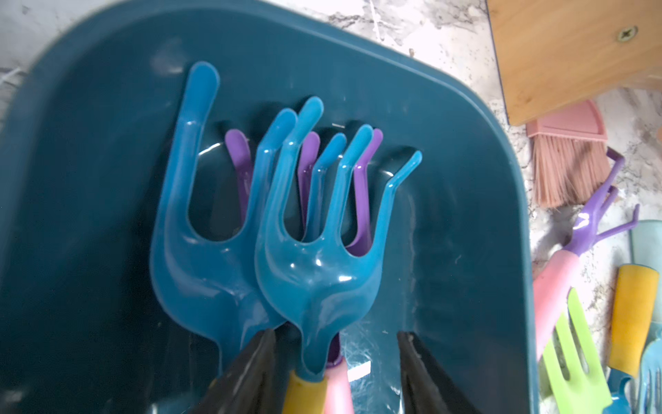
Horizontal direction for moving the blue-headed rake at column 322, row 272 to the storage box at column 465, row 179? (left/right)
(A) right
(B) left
(A)
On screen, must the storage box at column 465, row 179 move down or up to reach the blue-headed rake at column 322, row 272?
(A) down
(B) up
(A)
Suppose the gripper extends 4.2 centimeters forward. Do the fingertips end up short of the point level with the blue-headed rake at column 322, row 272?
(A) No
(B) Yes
(A)
